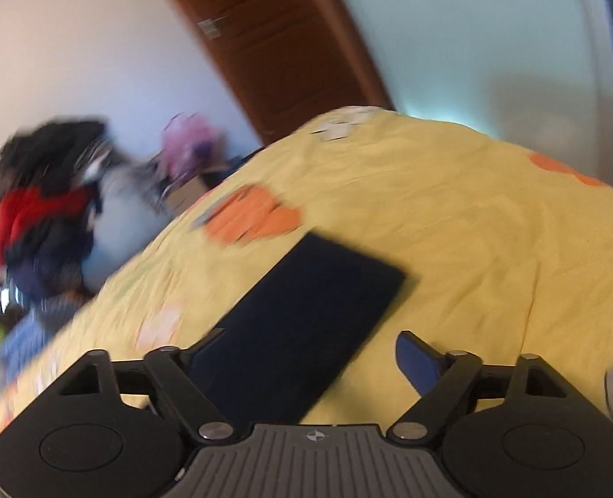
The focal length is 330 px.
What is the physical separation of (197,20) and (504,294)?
2164 millimetres

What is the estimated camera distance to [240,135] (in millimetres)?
2095

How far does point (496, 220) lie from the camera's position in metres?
0.194

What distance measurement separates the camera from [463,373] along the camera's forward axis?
80 mm

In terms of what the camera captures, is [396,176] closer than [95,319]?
Yes

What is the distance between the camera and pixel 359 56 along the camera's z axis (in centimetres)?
95.9

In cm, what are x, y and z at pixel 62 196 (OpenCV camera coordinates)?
(-126.6, -28.2, 135.5)

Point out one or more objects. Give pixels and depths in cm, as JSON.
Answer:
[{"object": "yellow cover", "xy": [496, 249], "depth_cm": 18.0}]

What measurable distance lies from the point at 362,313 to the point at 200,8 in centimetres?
214.6

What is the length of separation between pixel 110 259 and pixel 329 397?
1.654 metres

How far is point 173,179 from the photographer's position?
174.3 cm

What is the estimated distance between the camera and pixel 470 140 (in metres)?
0.267

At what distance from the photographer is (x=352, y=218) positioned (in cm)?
26.9

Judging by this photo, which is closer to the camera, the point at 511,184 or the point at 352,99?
the point at 511,184

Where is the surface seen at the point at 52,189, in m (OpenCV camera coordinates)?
(-1.316, -0.315, 1.319)

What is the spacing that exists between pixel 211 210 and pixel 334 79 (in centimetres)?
199.6

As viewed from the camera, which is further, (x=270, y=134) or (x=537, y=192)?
(x=270, y=134)

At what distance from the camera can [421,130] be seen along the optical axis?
12.42 inches
